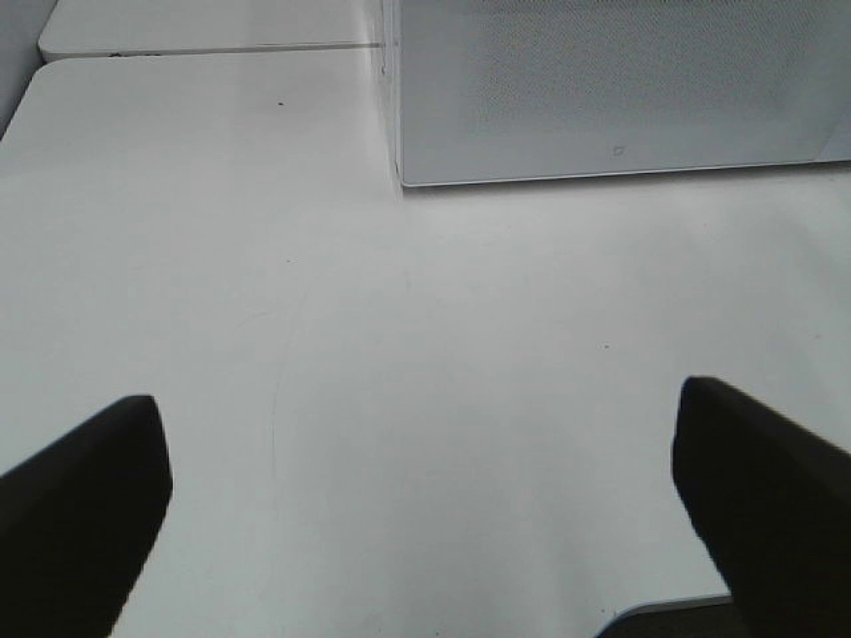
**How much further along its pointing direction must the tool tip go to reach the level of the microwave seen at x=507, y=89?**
Roughly 40.0 centimeters

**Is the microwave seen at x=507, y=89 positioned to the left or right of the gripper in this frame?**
Right

